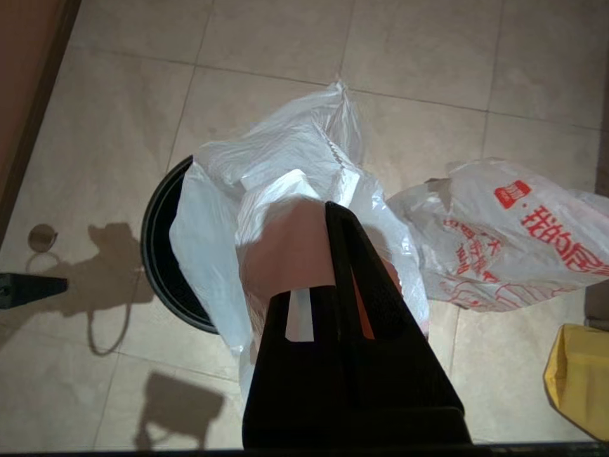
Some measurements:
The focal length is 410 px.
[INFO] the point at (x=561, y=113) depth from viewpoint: 77.5 centimetres
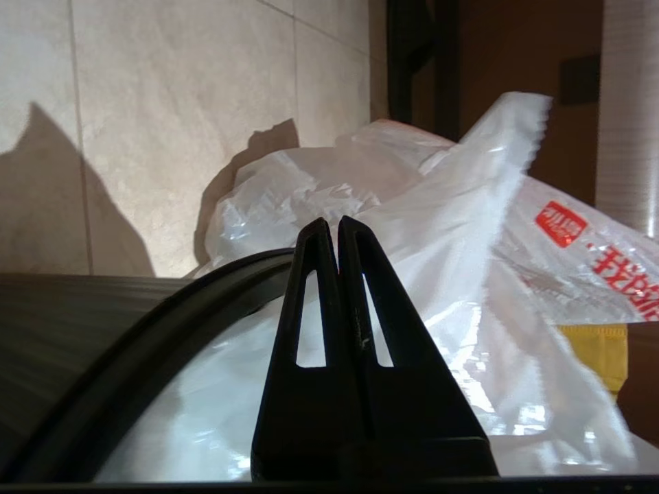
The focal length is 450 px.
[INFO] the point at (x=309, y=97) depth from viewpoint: 59.8 centimetres
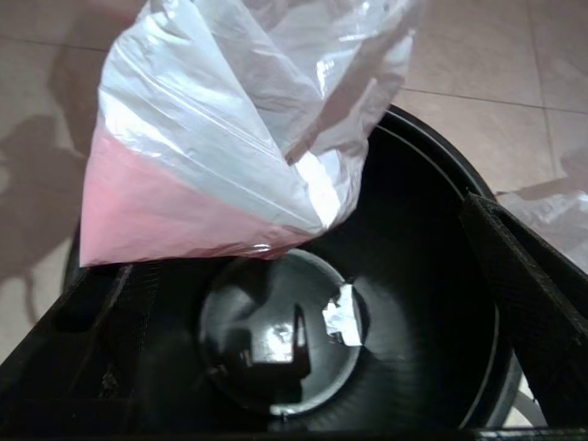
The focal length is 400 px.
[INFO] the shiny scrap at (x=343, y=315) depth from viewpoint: 46.1 centimetres
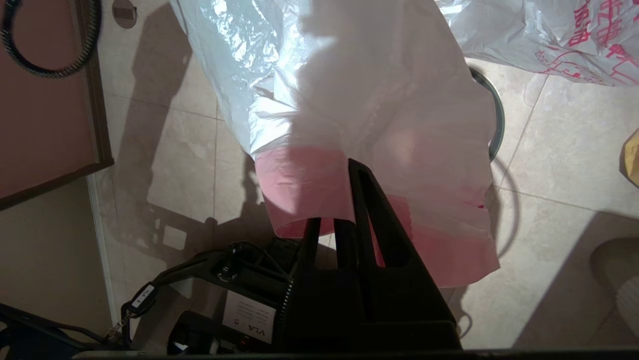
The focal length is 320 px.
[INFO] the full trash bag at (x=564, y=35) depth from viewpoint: 33.1 centimetres
